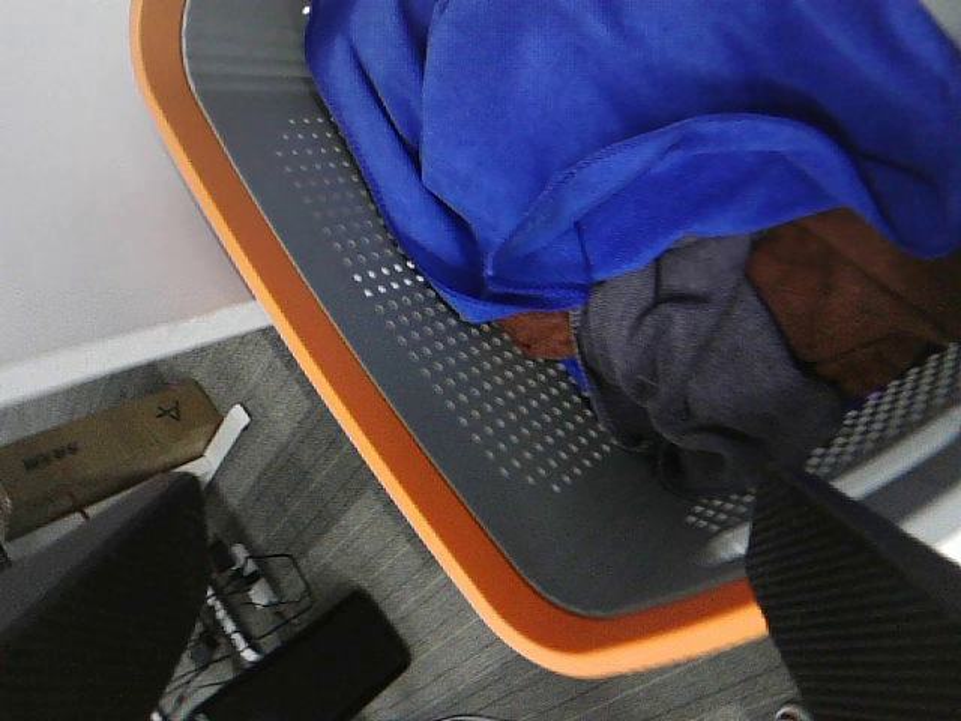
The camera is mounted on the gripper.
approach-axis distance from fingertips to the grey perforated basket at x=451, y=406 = 22.7 centimeters
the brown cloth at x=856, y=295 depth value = 32.6 centimeters
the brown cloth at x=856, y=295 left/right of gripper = Right
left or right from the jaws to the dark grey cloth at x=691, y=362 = Right
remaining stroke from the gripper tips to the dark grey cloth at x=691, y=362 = 22.4 centimeters
